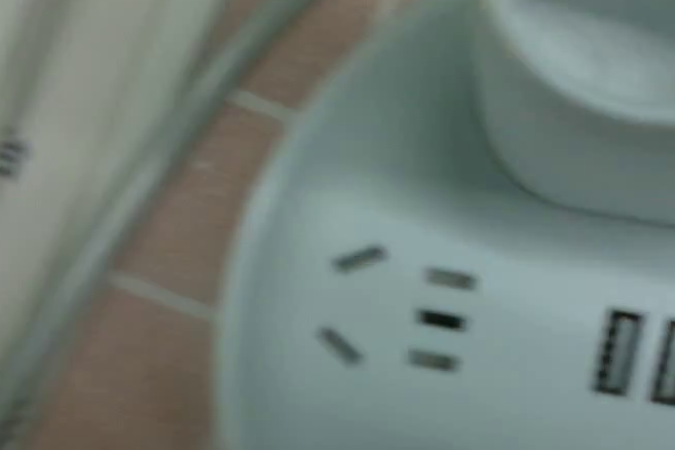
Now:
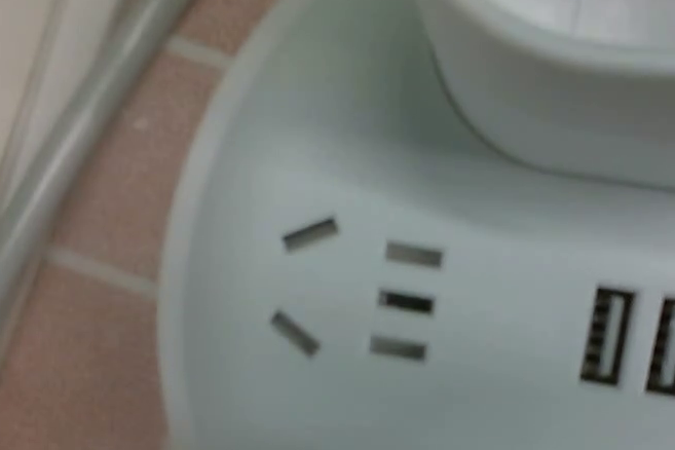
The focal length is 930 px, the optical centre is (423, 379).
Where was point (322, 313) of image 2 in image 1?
[366, 327]
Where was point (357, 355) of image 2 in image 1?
[394, 366]
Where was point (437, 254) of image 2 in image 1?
[471, 279]
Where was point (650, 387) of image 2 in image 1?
[654, 398]
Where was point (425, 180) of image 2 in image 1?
[461, 213]
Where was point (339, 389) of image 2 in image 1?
[379, 394]
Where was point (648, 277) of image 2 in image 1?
[655, 302]
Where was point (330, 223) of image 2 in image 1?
[376, 251]
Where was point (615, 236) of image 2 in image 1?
[625, 266]
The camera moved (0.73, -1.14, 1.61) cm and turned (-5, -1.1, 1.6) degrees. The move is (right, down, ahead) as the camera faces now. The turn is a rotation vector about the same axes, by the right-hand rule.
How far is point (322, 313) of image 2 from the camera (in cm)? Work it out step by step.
In image 1: (366, 327)
Lens distortion: small
Corrected for the turn = (366, 327) rotated by (5, 1.1, -1.6) degrees = (381, 246)
Shift in y = 246 − 313 = -67 px
Pixels from centre = 246 − 379 = -133 px
Depth = (focal length × move down − pixels from centre × move ahead) / shift = (930 × (-1.14) − (-133) × 1.61) / (-67) = (-1060.2 − (-214.13)) / (-67) = -846.07 / (-67) = 12.6 cm
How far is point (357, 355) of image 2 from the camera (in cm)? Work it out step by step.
In image 1: (394, 366)
Lens distortion: small
Corrected for the turn = (394, 366) rotated by (5, 1.1, -1.6) degrees = (410, 285)
Shift in y = 285 − 355 = -70 px
Pixels from centre = 285 − 379 = -94 px
Depth = (focal length × move down − pixels from centre × move ahead) / shift = (930 × (-1.14) − (-94) × 1.61) / (-70) = (-1060.2 − (-151.34)) / (-70) = -908.86 / (-70) = 13.0 cm
